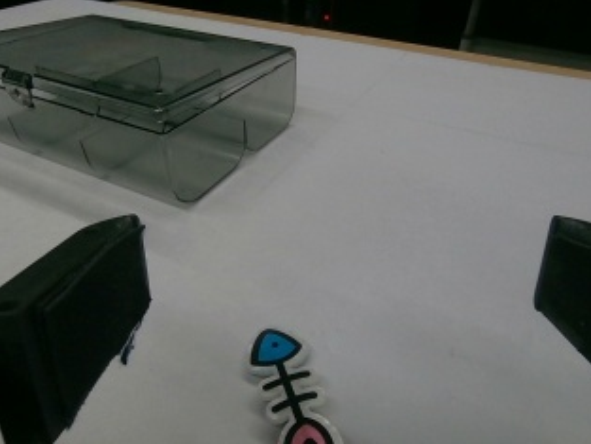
(1) In this image, is the small blue fish-bone sticker at <276, 346> narrower than 3 cm? Answer yes or no.
Solution: Yes.
(2) Of the box at <142, 102> and the lid, which one is farther from the camera? Tell me briefly.
Solution: For the lid versus the box at <142, 102>, the deeper object is the lid.
